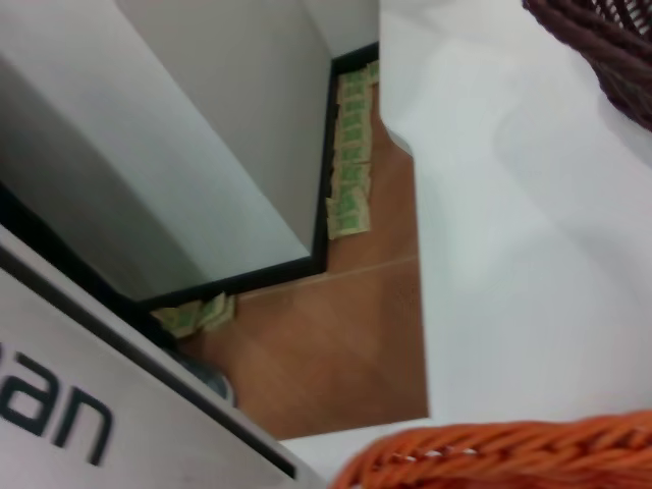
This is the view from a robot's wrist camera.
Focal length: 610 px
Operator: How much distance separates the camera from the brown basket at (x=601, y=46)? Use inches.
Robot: About 10.3 in.
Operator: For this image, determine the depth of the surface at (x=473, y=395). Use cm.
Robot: 29.2 cm, roughly.
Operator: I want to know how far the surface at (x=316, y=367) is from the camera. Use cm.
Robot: 116.7 cm from the camera.
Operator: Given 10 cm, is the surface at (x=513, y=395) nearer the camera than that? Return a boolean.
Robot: false
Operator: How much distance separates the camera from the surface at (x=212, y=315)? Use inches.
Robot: Roughly 54.5 in from the viewpoint.
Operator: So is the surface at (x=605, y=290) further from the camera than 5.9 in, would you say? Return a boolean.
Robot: true
